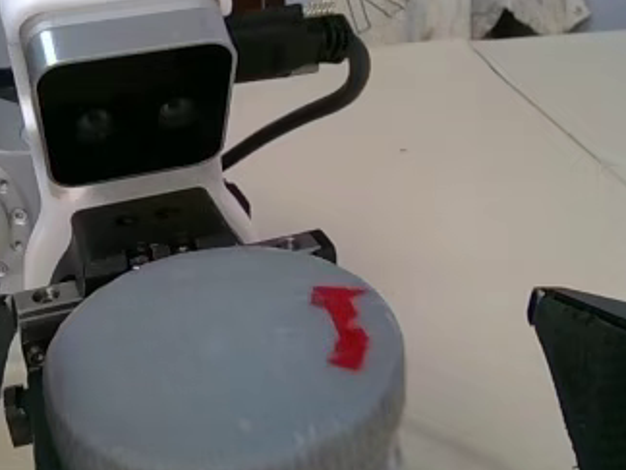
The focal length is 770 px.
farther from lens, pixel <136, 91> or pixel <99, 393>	Pixel <136, 91>
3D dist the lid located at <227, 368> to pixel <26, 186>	0.174m
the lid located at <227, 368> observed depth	0.090m
